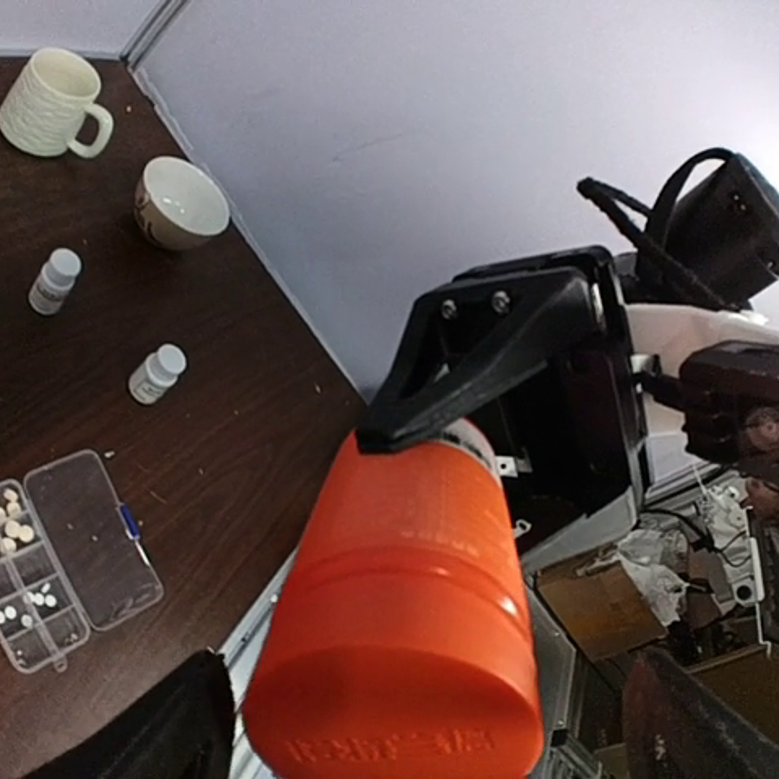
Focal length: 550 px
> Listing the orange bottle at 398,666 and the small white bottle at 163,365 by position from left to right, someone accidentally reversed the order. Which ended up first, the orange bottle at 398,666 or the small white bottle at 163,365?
the orange bottle
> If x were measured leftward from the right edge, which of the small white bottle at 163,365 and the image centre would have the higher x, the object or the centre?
the object
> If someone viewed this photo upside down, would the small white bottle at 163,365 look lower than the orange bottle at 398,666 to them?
yes
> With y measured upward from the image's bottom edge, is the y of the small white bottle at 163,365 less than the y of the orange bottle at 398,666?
no
